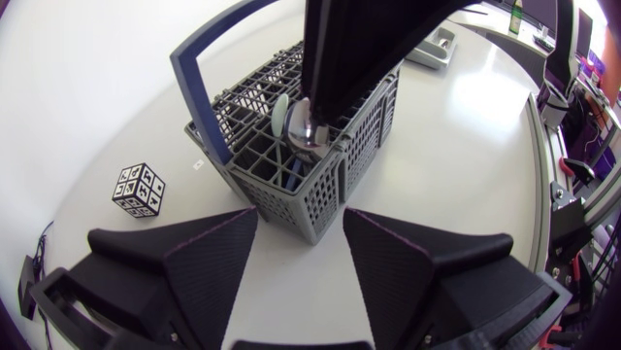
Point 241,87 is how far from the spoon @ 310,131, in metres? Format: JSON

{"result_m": 0.128}

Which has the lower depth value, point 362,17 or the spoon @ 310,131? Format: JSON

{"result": "point 362,17"}

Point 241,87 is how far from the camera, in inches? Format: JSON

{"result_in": 9.0}

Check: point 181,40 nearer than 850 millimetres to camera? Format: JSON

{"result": true}

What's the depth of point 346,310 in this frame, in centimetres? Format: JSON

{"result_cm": 17.7}

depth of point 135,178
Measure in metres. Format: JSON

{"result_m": 0.256}

